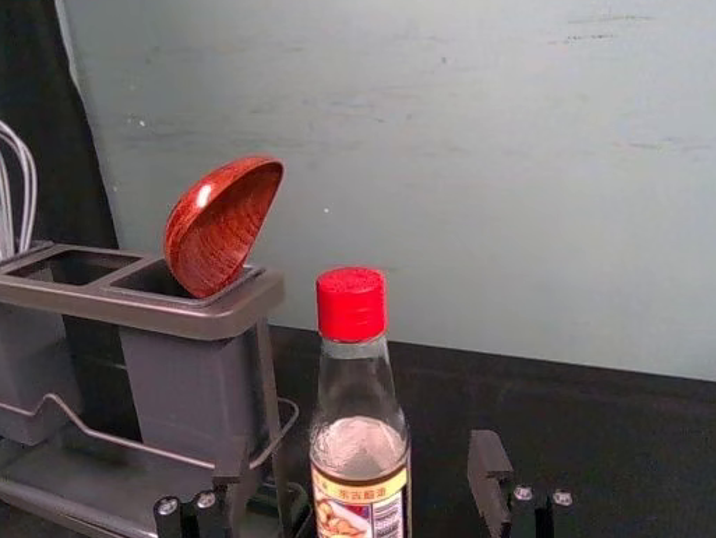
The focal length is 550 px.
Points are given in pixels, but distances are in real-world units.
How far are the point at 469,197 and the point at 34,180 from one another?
597mm

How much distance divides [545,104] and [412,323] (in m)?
0.395

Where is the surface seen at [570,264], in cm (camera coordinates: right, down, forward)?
(29.7, -0.6, 79.1)

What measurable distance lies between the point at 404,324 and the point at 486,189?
269mm

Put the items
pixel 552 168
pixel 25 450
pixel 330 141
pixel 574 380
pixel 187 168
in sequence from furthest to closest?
pixel 187 168 → pixel 330 141 → pixel 552 168 → pixel 574 380 → pixel 25 450

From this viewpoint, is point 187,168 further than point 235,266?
Yes

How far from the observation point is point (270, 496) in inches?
12.92

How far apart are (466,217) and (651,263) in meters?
0.247

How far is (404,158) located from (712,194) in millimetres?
389

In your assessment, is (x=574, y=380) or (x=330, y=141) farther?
(x=330, y=141)

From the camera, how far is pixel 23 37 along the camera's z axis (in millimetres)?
857

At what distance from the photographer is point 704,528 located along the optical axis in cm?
34.0

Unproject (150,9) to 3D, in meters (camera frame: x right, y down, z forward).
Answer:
(-0.332, -0.415, 0.839)

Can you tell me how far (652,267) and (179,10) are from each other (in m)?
0.784

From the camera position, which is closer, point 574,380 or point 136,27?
point 574,380

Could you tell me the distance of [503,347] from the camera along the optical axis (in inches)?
34.65

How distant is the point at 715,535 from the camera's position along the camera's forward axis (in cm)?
33.7

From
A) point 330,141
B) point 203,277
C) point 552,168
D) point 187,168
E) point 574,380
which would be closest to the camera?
point 203,277

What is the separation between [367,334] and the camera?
228mm

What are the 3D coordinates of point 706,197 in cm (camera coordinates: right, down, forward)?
(42.7, -8.8, 69.5)

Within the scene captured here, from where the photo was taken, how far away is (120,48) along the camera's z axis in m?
0.886

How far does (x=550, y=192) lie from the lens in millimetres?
757

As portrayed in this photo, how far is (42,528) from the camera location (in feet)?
1.098
